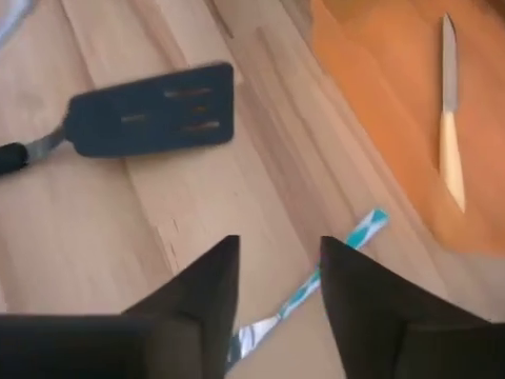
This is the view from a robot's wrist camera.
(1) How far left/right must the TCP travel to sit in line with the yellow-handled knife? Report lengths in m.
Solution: Right by 0.153 m
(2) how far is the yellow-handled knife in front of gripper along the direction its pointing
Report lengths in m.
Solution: 0.177 m
